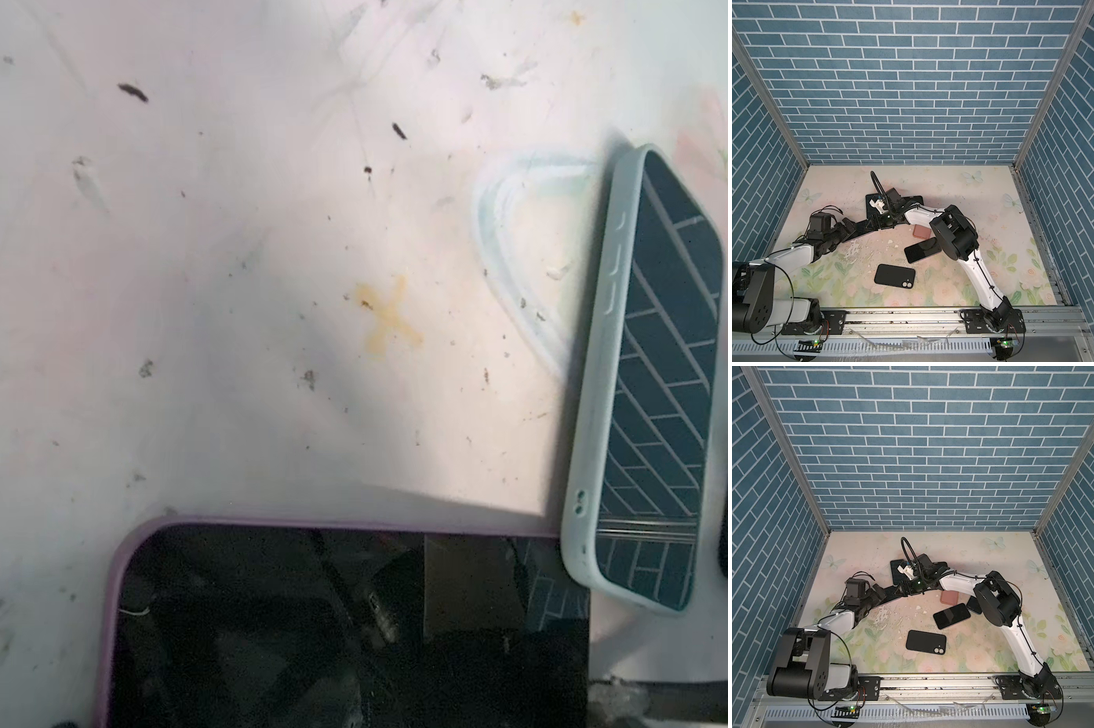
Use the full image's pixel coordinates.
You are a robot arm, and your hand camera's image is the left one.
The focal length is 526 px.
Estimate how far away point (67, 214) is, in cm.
10.0
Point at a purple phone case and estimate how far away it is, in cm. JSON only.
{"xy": [107, 651], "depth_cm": 9.9}
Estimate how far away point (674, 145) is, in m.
0.225
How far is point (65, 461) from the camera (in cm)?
9.8
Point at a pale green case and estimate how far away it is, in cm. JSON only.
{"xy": [649, 413], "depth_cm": 18.5}
